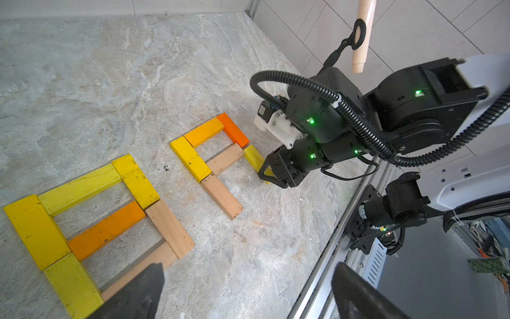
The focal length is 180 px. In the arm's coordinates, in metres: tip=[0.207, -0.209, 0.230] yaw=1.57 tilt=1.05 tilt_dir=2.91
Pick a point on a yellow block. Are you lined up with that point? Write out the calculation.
Yellow block: at (77, 290)
Where the gripper would land if lowered straight down: (193, 276)
Offset right in the image ≈ -0.134 m
Offset up in the image ≈ -0.016 m
Image right, in the arm's axes = (cos(yaw), sin(yaw)) = (cos(1.57), sin(1.57)) = (0.001, 1.000)
Image up, in the arm's axes = (-sin(yaw), cos(yaw)) = (-1.000, 0.001)
Move = offset right * image right + offset up * image up = -0.134 * (0.001, 1.000) + (-0.016) * (-1.000, 0.001) = (0.016, -0.134) m
New position = tip + move = (0.207, -0.209) + (0.016, -0.134) = (0.223, -0.343) m
Length of the move = sqrt(0.016^2 + (-0.134)^2) = 0.135 m
Lined up (within 0.02 m)? 0.135 >= 0.02, so no
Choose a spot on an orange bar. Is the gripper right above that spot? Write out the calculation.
Orange bar: at (87, 243)
Where the gripper would land if lowered straight down: (193, 276)
Offset right in the image ≈ -0.141 m
Offset up in the image ≈ 0.034 m
Image right, in the arm's axes = (cos(yaw), sin(yaw)) = (cos(1.57), sin(1.57)) = (0.001, 1.000)
Image up, in the arm's axes = (-sin(yaw), cos(yaw)) = (-1.000, 0.001)
Move = offset right * image right + offset up * image up = -0.141 * (0.001, 1.000) + 0.034 * (-1.000, 0.001) = (-0.034, -0.141) m
New position = tip + move = (0.207, -0.209) + (-0.034, -0.141) = (0.173, -0.350) m
Length of the move = sqrt((-0.034)^2 + (-0.141)^2) = 0.145 m
Lined up (within 0.02 m)? 0.145 >= 0.02, so no
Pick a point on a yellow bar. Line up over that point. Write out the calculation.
Yellow bar: at (84, 187)
Where the gripper would land if lowered straight down: (193, 276)
Offset right in the image ≈ -0.171 m
Offset up in the image ≈ 0.102 m
Image right, in the arm's axes = (cos(yaw), sin(yaw)) = (cos(1.57), sin(1.57)) = (0.001, 1.000)
Image up, in the arm's axes = (-sin(yaw), cos(yaw)) = (-1.000, 0.001)
Move = offset right * image right + offset up * image up = -0.171 * (0.001, 1.000) + 0.102 * (-1.000, 0.001) = (-0.102, -0.171) m
New position = tip + move = (0.207, -0.209) + (-0.102, -0.171) = (0.105, -0.380) m
Length of the move = sqrt((-0.102)^2 + (-0.171)^2) = 0.199 m
Lined up already (within 0.02 m)? 0.199 >= 0.02, so no
